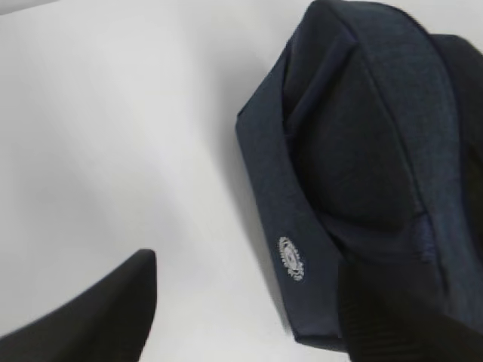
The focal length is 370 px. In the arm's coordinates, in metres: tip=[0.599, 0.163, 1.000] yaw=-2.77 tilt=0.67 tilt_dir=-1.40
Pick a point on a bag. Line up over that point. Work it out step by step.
Bag: at (359, 131)
Spot straight below the gripper: (203, 277)
Offset right in the picture ≈ 0.074 m
Offset up in the picture ≈ 0.080 m
Picture right, in the arm's axes = (cos(yaw), sin(yaw)) = (cos(-2.77), sin(-2.77)) = (-0.932, -0.363)
Picture up, in the arm's axes = (-sin(yaw), cos(yaw)) = (0.363, -0.932)
Move = offset right × picture right + offset up × picture up = 0.074 × (-0.932, -0.363) + 0.080 × (0.363, -0.932) = (-0.040, -0.101) m
New position = tip + move = (0.599, 0.163) + (-0.040, -0.101) = (0.559, 0.062) m
Distance to move = √((-0.040)² + (-0.101)²) = 0.109 m
Lined up before the move (within 0.02 m)? 0.109 ≥ 0.02, so no
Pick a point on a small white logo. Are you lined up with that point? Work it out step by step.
Small white logo: at (289, 253)
Spot straight below the gripper: (203, 277)
Offset right in the picture ≈ 0.062 m
Offset up in the picture ≈ 0.019 m
Picture right, in the arm's axes = (cos(yaw), sin(yaw)) = (cos(-2.77), sin(-2.77)) = (-0.932, -0.363)
Picture up, in the arm's axes = (-sin(yaw), cos(yaw)) = (0.363, -0.932)
Move = offset right × picture right + offset up × picture up = 0.062 × (-0.932, -0.363) + 0.019 × (0.363, -0.932) = (-0.051, -0.040) m
New position = tip + move = (0.599, 0.163) + (-0.051, -0.040) = (0.548, 0.123) m
Distance to move = √((-0.051)² + (-0.040)²) = 0.065 m
Lined up (within 0.02 m)? 0.065 ≥ 0.02, so no
